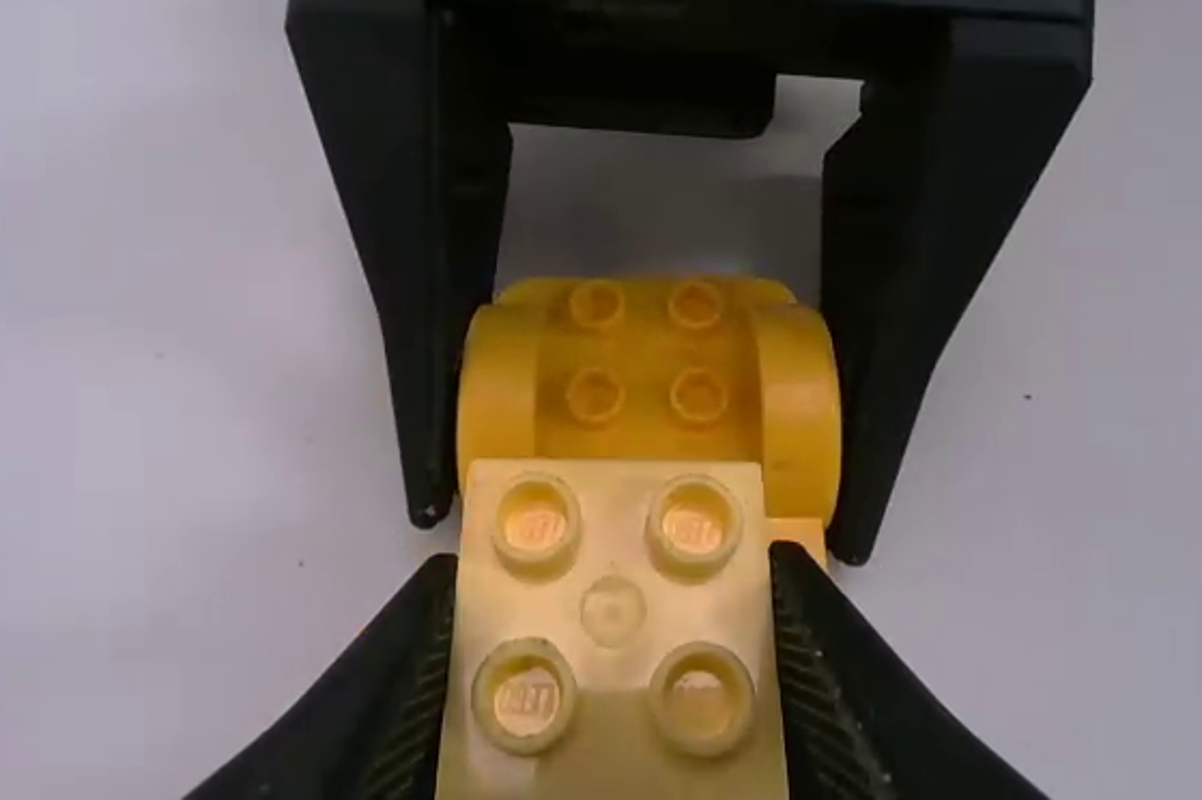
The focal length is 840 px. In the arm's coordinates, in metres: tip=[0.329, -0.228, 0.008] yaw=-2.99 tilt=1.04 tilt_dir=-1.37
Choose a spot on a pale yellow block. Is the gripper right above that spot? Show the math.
Pale yellow block: pixel (613, 613)
Spot straight below the gripper: (614, 596)
Offset right in the image ≈ 0.000 m
Offset up in the image ≈ -0.004 m
Image right, in the arm's axes = (cos(yaw), sin(yaw)) = (cos(-2.99), sin(-2.99)) = (-0.989, -0.151)
Image up, in the arm's axes = (-sin(yaw), cos(yaw)) = (0.151, -0.989)
Move = offset right × image right + offset up × image up = 0.000 × (-0.989, -0.151) + (-0.004) × (0.151, -0.989) = (-0.001, 0.004) m
Goal = tip + move = (0.329, -0.228) + (-0.001, 0.004) = (0.328, -0.224) m
Length of the move = √((-0.001)² + 0.004²) = 0.004 m
Lined up (within 0.02 m)? 0.004 < 0.02, so yes
